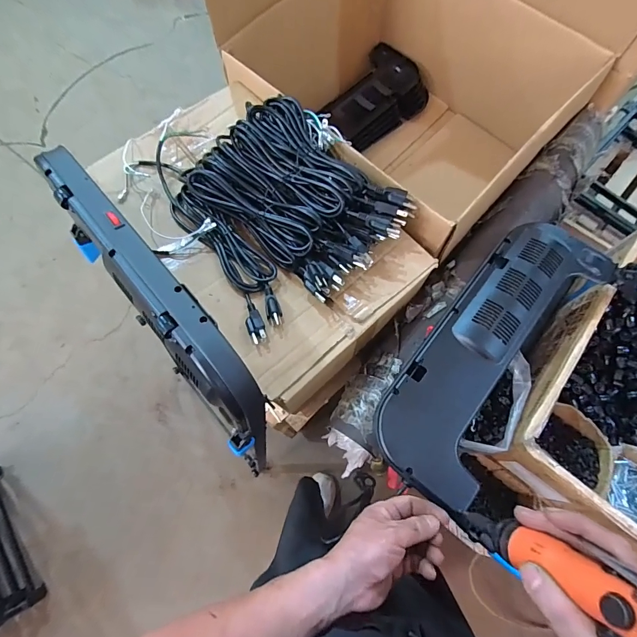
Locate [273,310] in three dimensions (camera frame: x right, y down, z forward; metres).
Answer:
(-0.068, -0.012, 0.556)

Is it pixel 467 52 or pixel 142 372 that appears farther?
pixel 142 372

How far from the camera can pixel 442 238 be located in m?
0.59

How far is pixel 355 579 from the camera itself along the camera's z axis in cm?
38.7

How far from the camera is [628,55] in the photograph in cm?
69.7

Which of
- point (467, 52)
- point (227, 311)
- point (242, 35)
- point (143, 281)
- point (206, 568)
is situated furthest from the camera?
point (206, 568)

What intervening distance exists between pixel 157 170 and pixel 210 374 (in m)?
0.43

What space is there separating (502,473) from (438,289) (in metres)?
0.37

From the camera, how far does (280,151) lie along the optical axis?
1.916 feet

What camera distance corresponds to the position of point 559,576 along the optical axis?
29.0cm

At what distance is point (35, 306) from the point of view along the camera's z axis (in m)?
1.55

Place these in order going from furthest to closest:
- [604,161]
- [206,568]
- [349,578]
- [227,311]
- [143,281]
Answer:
[604,161] → [206,568] → [227,311] → [143,281] → [349,578]

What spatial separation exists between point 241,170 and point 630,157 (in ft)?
6.53

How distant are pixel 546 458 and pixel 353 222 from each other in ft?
1.52

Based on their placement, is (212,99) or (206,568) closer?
(212,99)

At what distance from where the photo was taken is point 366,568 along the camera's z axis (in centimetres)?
39.1

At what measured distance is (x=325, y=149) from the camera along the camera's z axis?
631 mm

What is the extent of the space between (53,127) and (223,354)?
2109 millimetres

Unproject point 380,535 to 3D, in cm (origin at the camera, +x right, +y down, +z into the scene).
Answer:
(6.8, 23.9, 40.3)

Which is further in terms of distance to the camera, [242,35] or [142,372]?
[142,372]

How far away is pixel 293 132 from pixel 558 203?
521 mm

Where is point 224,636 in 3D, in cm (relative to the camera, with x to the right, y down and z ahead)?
(-8.9, 30.1, 34.7)

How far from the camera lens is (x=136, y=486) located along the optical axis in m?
1.37
